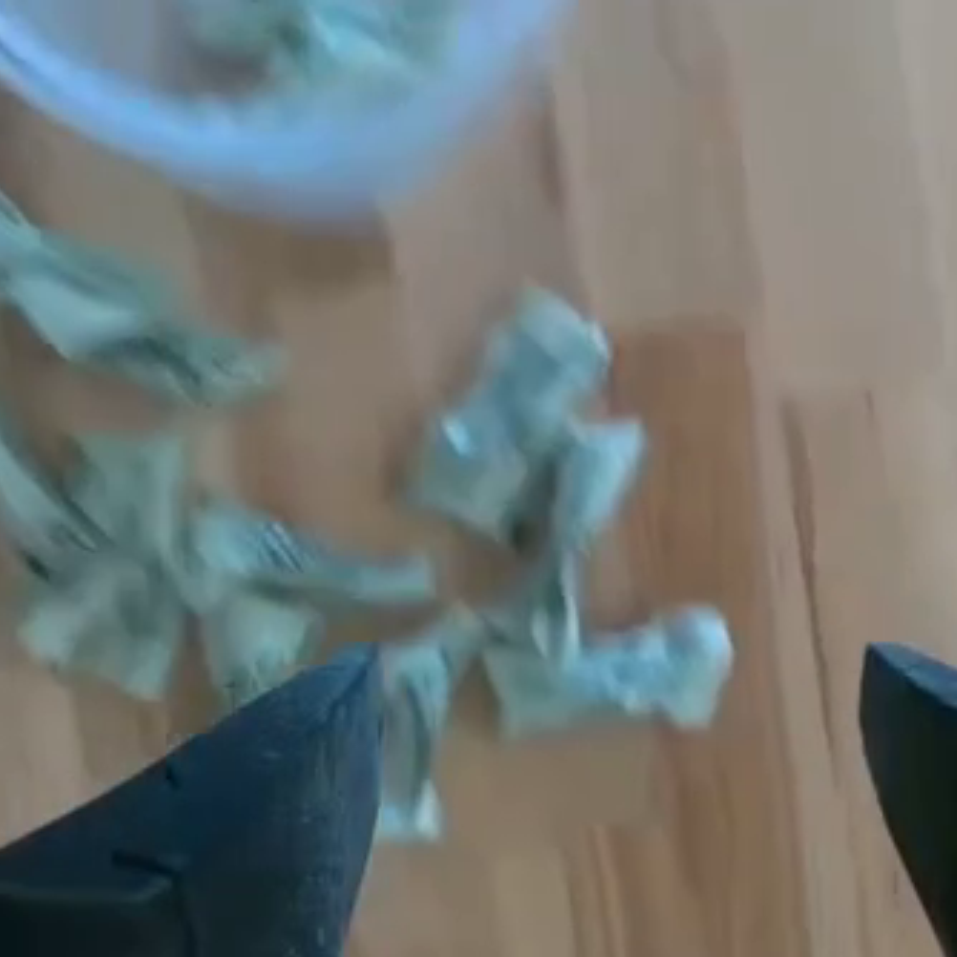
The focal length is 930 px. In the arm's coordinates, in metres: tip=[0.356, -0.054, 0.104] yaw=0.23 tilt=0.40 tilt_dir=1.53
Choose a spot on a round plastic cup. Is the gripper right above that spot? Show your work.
Round plastic cup: pixel (95, 58)
Where the gripper would land: (535, 611)
Offset right in the picture ≈ -0.099 m
Offset up in the picture ≈ 0.123 m
Picture right, in the arm's axes = (cos(yaw), sin(yaw)) = (cos(0.23), sin(0.23)) = (0.974, 0.228)
Picture up, in the arm's axes = (-sin(yaw), cos(yaw)) = (-0.228, 0.974)
Move = offset right × picture right + offset up × picture up = -0.099 × (0.974, 0.228) + 0.123 × (-0.228, 0.974) = (-0.124, 0.097) m
New position = tip + move = (0.356, -0.054) + (-0.124, 0.097) = (0.232, 0.043) m
Length of the move = √((-0.124)² + 0.097²) = 0.157 m
Lined up (within 0.02 m)? 0.157 ≥ 0.02, so no
